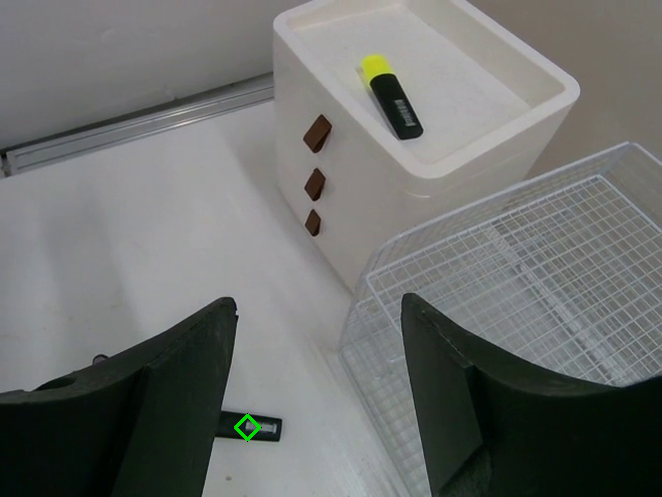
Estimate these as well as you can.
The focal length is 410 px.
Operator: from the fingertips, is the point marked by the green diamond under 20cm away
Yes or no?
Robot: no
